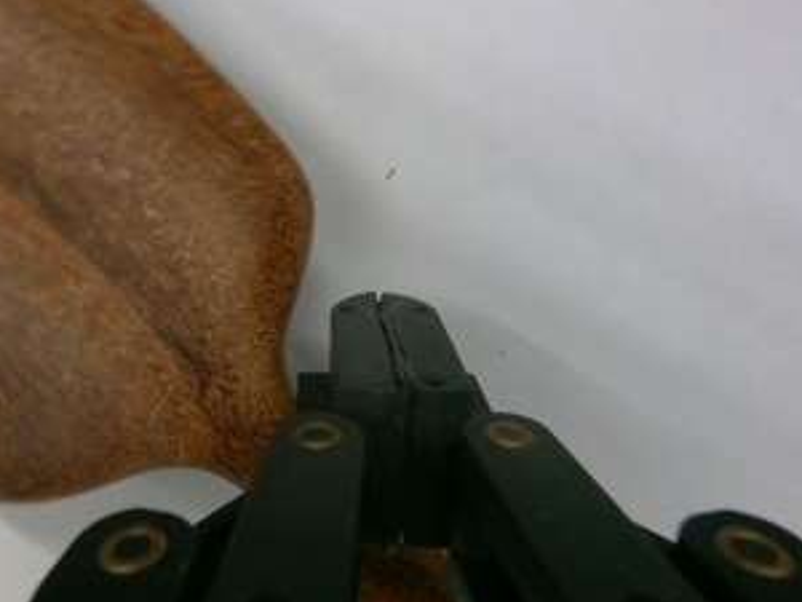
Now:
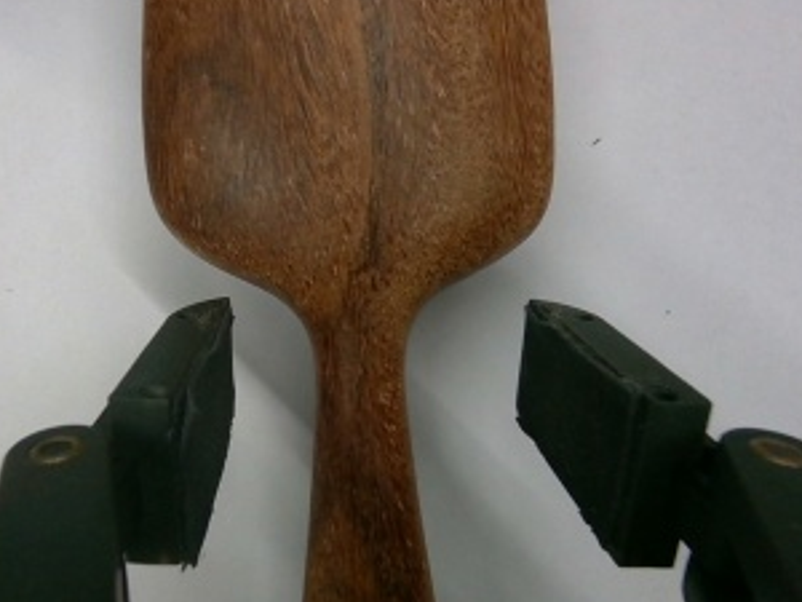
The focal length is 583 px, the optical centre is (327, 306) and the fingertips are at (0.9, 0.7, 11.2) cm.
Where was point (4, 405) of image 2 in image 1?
out of view
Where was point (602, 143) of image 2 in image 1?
[398, 172]
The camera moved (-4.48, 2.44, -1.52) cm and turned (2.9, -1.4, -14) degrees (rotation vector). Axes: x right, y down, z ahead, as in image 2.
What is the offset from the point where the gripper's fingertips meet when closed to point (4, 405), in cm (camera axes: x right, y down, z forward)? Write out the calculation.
Same point in image 1: out of view, so can't triangulate
Estimated depth: about 12.9 cm
Right of the camera = (x - centre x) * depth / focal length = (4 - 327) * 12.9 / 583 = -7.1 cm
Down from the camera = (y - centre y) * depth / focal length = (405 - 306) * 12.9 / 583 = 2.2 cm
From the fingertips = (right, down, depth) - fingertips = (-7.1, 2.2, 12.9) - (0.9, 0.7, 11.2) = (-8.0, 1.5, 1.7) cm
If I closed now, would that point be between the fingertips? no
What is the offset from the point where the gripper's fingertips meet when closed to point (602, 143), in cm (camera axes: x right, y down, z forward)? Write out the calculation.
Same point in image 1: (398, 172)
Lens distortion: small
Without the rotation = (398, 172) rotated by (-2.9, 1.4, 14) degrees = (438, 225)
Disparity in x = 438 - 602 = -164 px
Pixels from centre = 438 - 327 = 111 px
Depth = (focal length * move right - pixels from centre * move ahead) / disparity = (583 * (-4.48) - 111 * (-1.52)) / (-164) = (-2611.84 - (-168.72)) / (-164) = -2443.12 / (-164) = 14.9 cm
Right of the camera = (x - centre x) * depth / focal length = (602 - 327) * 14.9 / 583 = 7.0 cm
Down from the camera = (y - centre y) * depth / focal length = (143 - 306) * 14.9 / 583 = -4.2 cm
From the fingertips = (right, down, depth) - fingertips = (7.0, -4.2, 14.9) - (0.9, 0.7, 11.2) = (6.1, -4.9, 3.7) cm
If I closed now, would that point be between the fingertips? no
